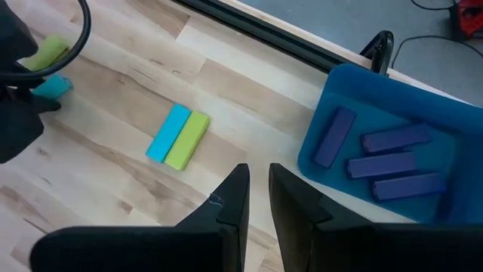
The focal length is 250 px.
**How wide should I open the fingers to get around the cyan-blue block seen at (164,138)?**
2.4 centimetres

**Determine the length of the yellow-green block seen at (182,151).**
7.5 centimetres

